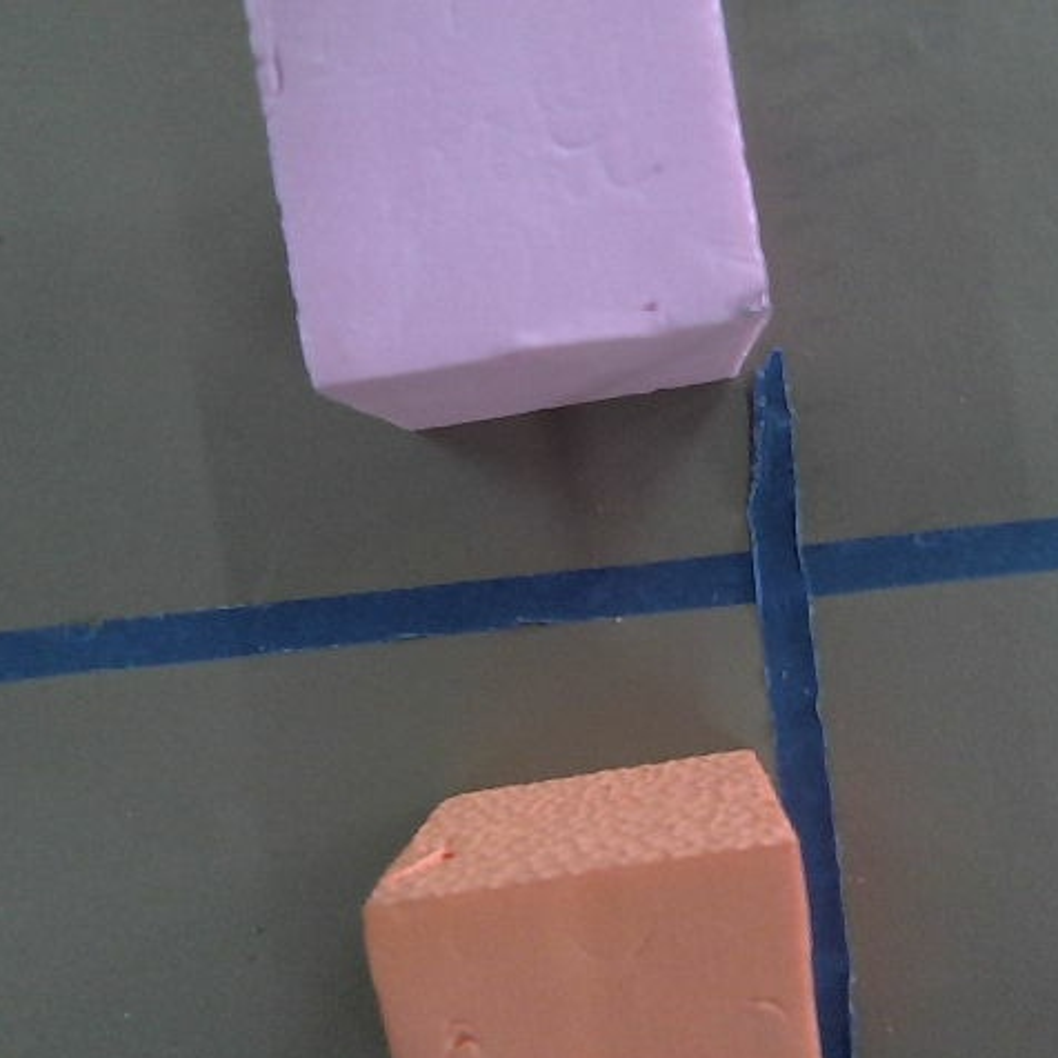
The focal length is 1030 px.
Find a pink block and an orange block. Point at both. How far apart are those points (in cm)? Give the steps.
Pink block: pixel (514, 178), depth ≈ 13.6 cm
Orange block: pixel (614, 916), depth ≈ 13.3 cm
Gap across the image ≈ 9.7 cm
Depth gap = 13.6 − 13.3 = 0.3 cm
Straight-line distance = √(gap across the image² + depth gap²) = √(9.7² + 0.3²) = 9.7 cm
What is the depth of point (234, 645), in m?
0.197
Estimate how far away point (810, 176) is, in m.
0.193
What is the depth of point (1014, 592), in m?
0.190
